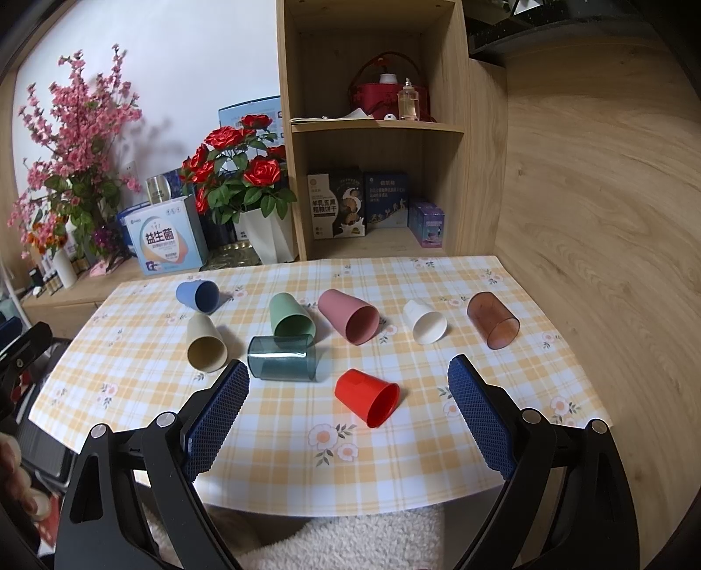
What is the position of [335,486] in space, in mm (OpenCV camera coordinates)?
(-13, 227, 257)

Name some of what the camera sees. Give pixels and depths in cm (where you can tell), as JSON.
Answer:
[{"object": "wood wall", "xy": [604, 219]}, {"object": "checked tablecloth", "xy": [280, 460], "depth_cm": 28.7}]

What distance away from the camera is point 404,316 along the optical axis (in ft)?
1.547

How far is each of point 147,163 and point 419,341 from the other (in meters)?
1.226

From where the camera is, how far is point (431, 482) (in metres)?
0.250

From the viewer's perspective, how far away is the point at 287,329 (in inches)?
18.49

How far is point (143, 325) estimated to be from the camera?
1.708 ft

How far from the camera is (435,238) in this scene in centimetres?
79.3

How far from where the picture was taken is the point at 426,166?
2.764 feet

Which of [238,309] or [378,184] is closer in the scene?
[238,309]

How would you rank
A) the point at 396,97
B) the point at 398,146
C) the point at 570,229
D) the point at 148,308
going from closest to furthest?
the point at 570,229
the point at 148,308
the point at 396,97
the point at 398,146

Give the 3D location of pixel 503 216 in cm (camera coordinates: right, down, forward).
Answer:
(42.4, -20.1, 62.6)

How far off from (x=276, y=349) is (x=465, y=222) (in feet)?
1.885

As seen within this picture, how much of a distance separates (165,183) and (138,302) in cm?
42.9

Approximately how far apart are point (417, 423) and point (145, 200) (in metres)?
1.297

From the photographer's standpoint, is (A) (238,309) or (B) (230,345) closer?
(B) (230,345)

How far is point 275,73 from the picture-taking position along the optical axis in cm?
70.3

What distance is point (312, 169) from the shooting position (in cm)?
88.1
